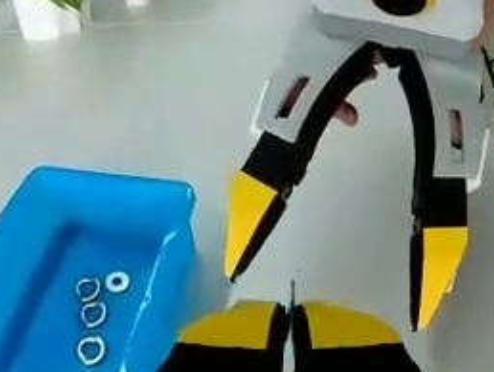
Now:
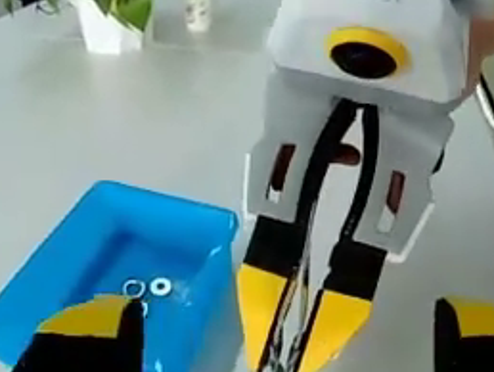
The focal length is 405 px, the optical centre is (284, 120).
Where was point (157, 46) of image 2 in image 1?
[96, 26]
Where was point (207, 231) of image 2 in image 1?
[163, 209]
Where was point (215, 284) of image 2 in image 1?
[179, 270]
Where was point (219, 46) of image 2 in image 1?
[160, 19]
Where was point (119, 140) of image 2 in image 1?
[61, 126]
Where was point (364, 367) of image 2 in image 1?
hidden
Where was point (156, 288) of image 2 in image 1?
[112, 284]
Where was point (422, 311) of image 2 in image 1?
hidden
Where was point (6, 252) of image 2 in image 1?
out of view
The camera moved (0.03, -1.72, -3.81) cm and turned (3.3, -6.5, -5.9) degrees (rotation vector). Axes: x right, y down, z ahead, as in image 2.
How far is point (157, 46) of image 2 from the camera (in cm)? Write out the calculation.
In image 1: (96, 26)
Lens distortion: too large to triangulate
Depth by eye ≈ 70.6 cm
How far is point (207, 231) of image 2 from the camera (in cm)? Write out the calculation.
In image 1: (163, 209)
Lens distortion: too large to triangulate
Depth by eye ≈ 28.3 cm
